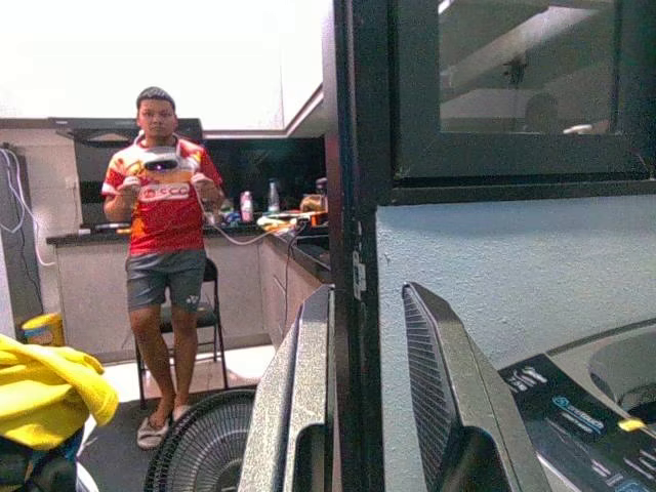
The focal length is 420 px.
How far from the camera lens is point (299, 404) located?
0.069m

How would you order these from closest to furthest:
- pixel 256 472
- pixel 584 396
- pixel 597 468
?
pixel 256 472
pixel 597 468
pixel 584 396

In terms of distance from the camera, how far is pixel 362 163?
1.760ft

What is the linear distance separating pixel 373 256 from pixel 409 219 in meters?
0.070

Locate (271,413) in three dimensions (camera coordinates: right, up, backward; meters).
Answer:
(-0.010, -0.029, -0.069)

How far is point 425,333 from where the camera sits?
0.275 ft

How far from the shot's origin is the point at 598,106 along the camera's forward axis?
0.693 metres

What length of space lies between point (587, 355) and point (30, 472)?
59.2cm

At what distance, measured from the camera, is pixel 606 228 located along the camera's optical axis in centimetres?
65.4

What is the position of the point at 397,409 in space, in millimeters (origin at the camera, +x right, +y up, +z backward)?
(92, -227, -548)

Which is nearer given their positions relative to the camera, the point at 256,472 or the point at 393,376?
the point at 256,472

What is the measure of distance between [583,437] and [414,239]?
289mm

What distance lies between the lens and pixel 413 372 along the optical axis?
0.296 feet

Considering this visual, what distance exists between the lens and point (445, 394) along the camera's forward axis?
0.242 feet

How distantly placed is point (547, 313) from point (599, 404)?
0.272 m

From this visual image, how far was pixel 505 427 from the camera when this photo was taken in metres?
0.066

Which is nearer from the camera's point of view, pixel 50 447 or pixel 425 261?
pixel 50 447

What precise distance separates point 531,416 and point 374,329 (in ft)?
0.742

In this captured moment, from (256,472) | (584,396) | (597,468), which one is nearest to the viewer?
(256,472)

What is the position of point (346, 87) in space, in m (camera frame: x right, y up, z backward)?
(0.025, 0.200, -0.549)

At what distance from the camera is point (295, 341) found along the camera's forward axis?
8.2cm

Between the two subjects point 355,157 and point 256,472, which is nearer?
point 256,472

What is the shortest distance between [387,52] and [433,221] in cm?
23.2
